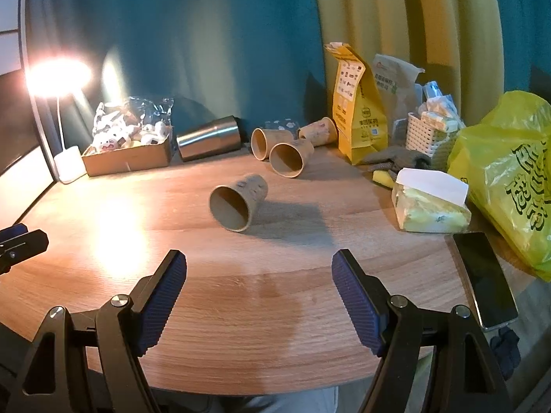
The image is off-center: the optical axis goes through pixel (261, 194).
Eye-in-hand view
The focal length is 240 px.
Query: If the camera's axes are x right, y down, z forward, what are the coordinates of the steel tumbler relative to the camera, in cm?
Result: (-12.2, -11.9, 55.9)
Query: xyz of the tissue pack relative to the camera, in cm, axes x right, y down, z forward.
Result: (24.3, 2.4, 28.2)
